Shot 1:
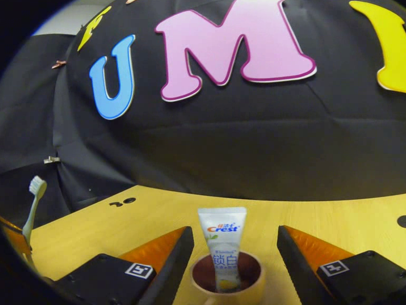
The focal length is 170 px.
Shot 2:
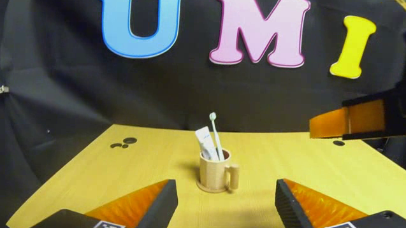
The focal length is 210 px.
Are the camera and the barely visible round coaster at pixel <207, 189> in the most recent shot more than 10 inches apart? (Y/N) Y
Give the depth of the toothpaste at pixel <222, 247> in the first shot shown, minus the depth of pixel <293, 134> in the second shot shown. -25.6 inches
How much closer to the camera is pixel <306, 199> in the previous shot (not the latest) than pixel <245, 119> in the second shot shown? 18.0 inches
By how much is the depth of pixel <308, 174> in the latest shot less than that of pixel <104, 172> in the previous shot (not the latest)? 10.3 inches
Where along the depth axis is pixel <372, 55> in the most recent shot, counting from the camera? 24.7 inches
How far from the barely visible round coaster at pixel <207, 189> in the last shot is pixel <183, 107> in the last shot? 15.5 inches
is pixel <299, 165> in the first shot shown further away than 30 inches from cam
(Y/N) N
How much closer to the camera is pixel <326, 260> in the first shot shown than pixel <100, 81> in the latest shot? 25.6 inches
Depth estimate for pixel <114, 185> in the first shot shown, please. 30.2 inches
